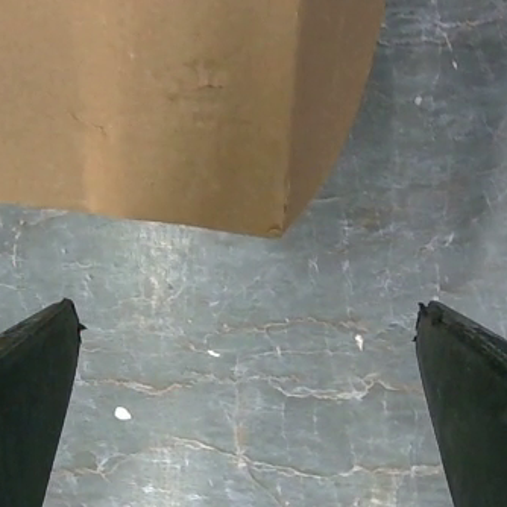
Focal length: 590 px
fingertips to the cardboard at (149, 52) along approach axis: 4.1 centimetres.
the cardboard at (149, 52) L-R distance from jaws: 2.2 centimetres to the left.
